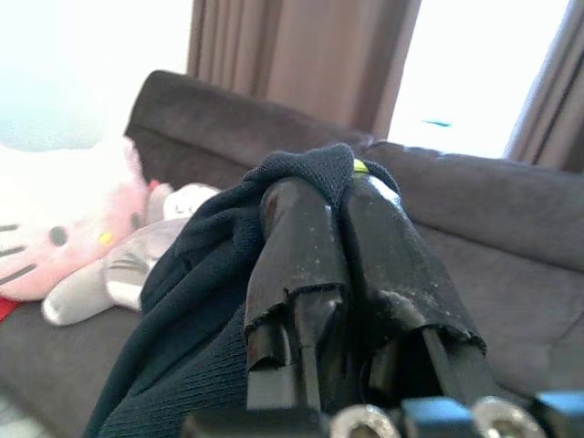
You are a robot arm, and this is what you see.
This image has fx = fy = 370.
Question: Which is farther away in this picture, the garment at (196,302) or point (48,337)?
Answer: point (48,337)

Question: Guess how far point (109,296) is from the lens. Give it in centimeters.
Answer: 79.8 cm

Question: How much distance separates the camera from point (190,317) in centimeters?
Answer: 11.8 cm

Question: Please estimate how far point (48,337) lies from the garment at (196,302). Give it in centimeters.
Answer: 84.0 cm

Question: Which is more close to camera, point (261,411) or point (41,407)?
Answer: point (261,411)

